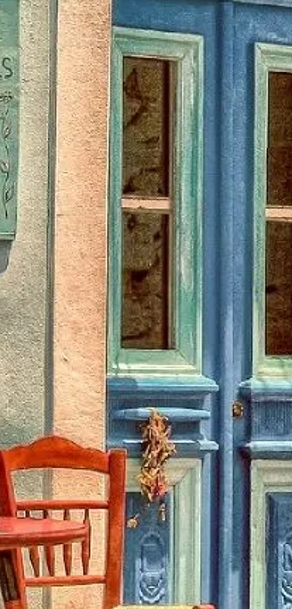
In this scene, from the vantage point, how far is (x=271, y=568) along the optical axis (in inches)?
319

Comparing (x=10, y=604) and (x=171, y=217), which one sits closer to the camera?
(x=10, y=604)

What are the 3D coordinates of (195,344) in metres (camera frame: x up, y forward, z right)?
(-0.13, 7.93, 0.15)

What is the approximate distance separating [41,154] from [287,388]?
1244 mm

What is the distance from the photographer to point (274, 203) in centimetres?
816

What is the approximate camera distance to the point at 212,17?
26.2 feet

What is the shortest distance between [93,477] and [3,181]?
913 mm

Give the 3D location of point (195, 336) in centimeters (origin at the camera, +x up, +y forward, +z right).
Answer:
(-10, 793, 15)

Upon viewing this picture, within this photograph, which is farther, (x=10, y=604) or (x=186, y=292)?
(x=186, y=292)

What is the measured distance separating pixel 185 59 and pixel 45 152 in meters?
0.74

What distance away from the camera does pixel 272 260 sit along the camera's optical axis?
8155 mm

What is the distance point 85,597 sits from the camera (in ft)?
24.4

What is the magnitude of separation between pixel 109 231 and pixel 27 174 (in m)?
0.47

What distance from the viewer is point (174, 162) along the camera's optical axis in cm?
789

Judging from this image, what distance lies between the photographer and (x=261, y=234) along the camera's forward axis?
808 cm

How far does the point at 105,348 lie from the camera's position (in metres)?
7.50

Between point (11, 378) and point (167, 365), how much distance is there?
702mm

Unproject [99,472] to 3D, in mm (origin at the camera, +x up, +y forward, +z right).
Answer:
(-486, 7358, -135)

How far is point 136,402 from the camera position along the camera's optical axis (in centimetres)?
779

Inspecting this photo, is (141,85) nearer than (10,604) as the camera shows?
No

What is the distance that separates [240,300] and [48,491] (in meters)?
1.05
